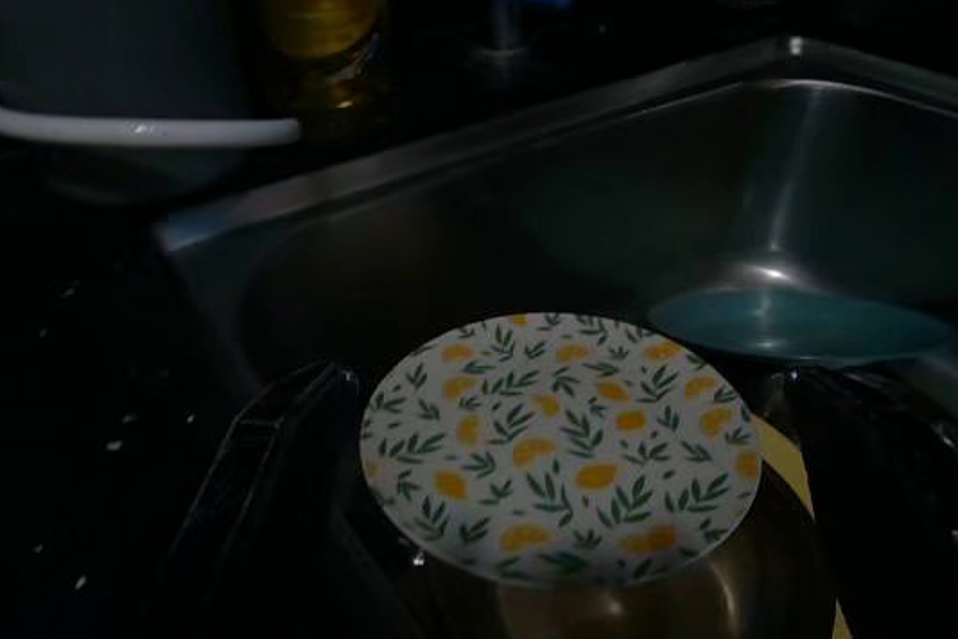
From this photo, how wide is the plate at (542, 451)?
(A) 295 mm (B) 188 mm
B
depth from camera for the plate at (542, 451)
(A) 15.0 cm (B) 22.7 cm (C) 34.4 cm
C
